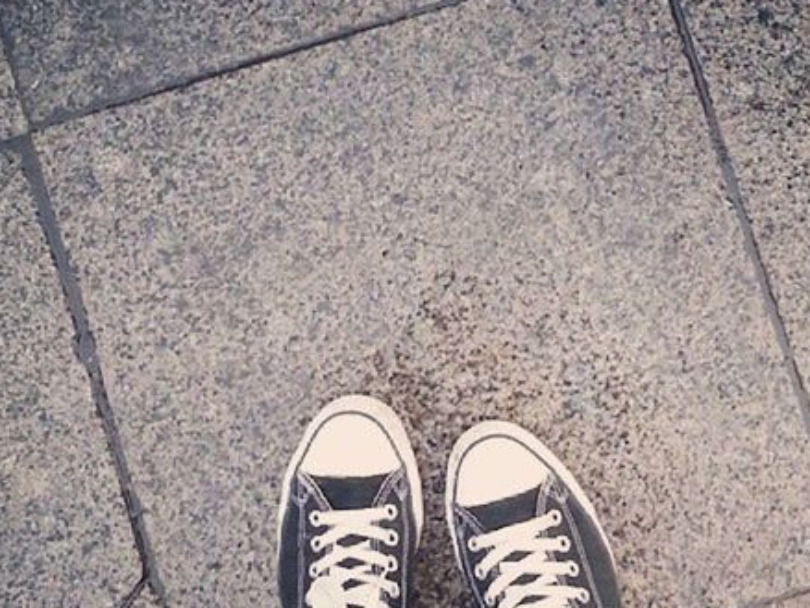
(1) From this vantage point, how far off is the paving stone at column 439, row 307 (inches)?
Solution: Maybe 42.3 inches.
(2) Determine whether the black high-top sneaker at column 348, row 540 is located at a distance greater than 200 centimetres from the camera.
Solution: no
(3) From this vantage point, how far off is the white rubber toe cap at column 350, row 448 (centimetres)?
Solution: Maybe 105.9 centimetres.
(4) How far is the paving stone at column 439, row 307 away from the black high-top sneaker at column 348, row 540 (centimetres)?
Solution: Approximately 18.5 centimetres.
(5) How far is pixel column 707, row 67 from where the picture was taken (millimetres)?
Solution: Maybe 1075 millimetres.
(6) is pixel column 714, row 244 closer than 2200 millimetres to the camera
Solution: yes
